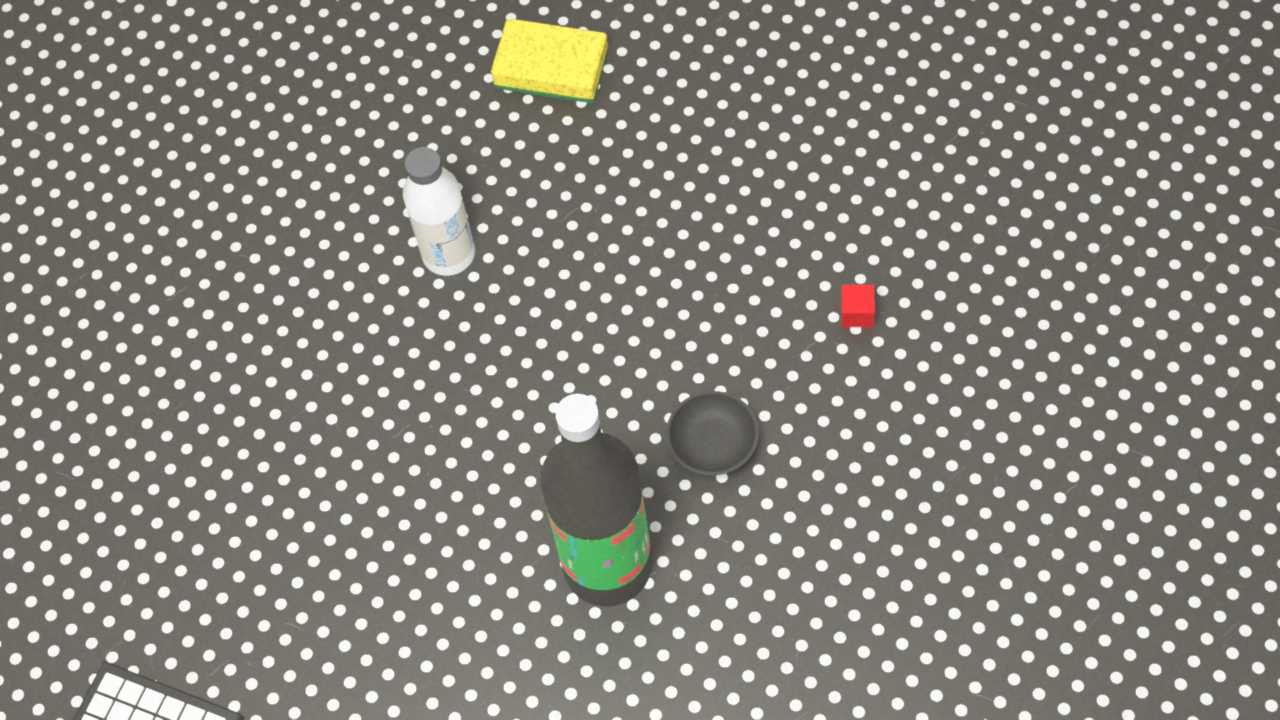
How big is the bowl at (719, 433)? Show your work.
Actual size ~ 7.9 cm
Endpoints: (666, 433), (758, 433)
Size in pixels = 758 - 666 = 92 px
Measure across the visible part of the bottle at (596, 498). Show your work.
Actual size ~ 7.4 cm
Endpoints: (547, 511), (641, 488)
Size in pixels = sqrt((641 - 547)**2 + (511 - 488)**2) = 97 px
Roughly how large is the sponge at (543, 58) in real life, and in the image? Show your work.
Actual size ~ 10.2 cm
Endpoints: (497, 52), (603, 68)
Size in pixels = sqrt((603 - 497)**2 + (68 - 52)**2) = 107 px
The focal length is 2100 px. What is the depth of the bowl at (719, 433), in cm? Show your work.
Depth = focal length * actual size / size in pixels = 2100 * 7.9 / 92 = 180.3 cm
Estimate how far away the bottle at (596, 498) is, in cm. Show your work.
Depth = focal length * actual size / size in pixels = 2100 * 7.4 / 97 = 160.2 cm
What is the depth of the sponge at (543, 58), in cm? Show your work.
Depth = focal length * actual size / size in pixels = 2100 * 10.2 / 107 = 200.2 cm
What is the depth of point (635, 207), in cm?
192.3
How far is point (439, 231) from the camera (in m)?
1.832
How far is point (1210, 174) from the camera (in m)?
1.902
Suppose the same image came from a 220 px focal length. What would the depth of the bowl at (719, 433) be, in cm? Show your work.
Depth = focal length * actual size / size in pixels = 220 * 7.9 / 92 = 18.9 cm
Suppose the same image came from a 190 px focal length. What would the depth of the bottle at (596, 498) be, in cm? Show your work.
Depth = focal length * actual size / size in pixels = 190 * 7.4 / 97 = 14.5 cm
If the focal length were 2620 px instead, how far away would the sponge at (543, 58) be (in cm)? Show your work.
Depth = focal length * actual size / size in pixels = 2620 * 10.2 / 107 = 249.8 cm
